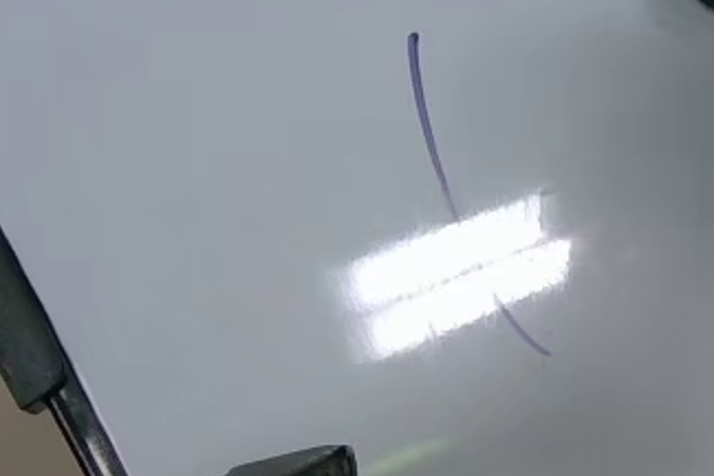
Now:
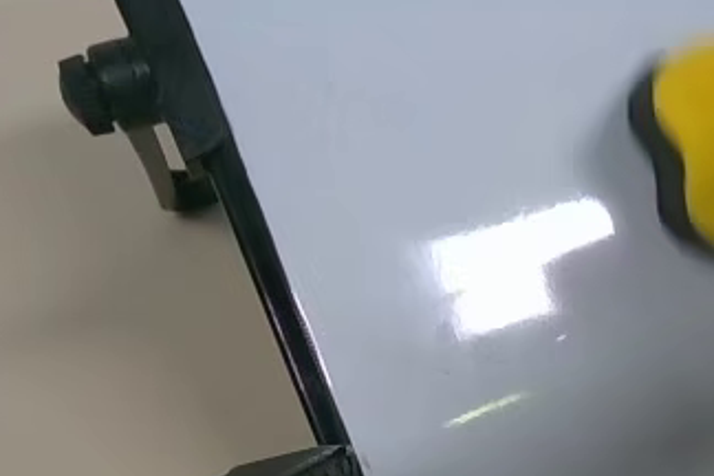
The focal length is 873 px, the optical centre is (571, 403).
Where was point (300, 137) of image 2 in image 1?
[141, 364]
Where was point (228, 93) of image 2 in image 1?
[60, 326]
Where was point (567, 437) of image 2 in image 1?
out of view
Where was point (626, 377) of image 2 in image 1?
out of view
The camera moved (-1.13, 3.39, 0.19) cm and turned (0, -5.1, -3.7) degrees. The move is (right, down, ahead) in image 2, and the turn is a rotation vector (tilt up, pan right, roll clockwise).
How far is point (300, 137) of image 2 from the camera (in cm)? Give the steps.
Match in image 1: (141, 364)
Lens distortion: small
Corrected for the turn = (141, 364) rotated by (0, 5.1, 3.7) degrees = (237, 341)
Parallax in y = 341 - 137 = 204 px
Pixels from centre = 341 - 403 = -62 px
Depth = (focal length × move down - pixels from centre × move ahead) / parallax = (873 × 3.39 - (-62) × 0.19) / 204 = (2959.47 - (-11.78)) / 204 = 2971.25 / 204 = 14.6 cm
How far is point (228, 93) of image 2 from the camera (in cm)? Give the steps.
Match in image 1: (60, 326)
Lens distortion: small
Corrected for the turn = (60, 326) rotated by (0, 5.1, 3.7) degrees = (165, 301)
Parallax in y = 301 - 93 = 208 px
Pixels from centre = 301 - 403 = -102 px
Depth = (focal length × move down - pixels from centre × move ahead) / parallax = (873 × 3.39 - (-102) × 0.19) / 208 = (2959.47 - (-19.38)) / 208 = 2978.85 / 208 = 14.3 cm
